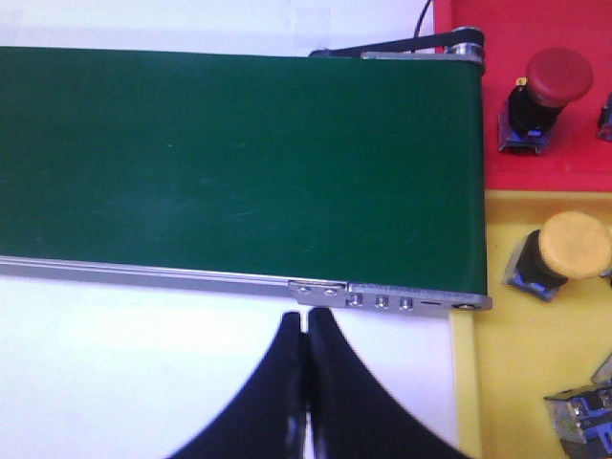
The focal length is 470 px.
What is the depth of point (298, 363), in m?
0.087
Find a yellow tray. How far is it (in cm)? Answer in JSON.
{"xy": [538, 348], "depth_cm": 31.1}
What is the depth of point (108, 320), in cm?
33.8
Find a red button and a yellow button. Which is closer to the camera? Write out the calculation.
Red button: at (559, 76), depth ≈ 28.6 cm
Yellow button: at (575, 241), depth ≈ 25.6 cm
Depths: 25.6 < 28.6
Closer to the camera: yellow button
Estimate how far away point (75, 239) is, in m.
0.283
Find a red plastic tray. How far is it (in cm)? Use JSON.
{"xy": [519, 28], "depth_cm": 38.9}
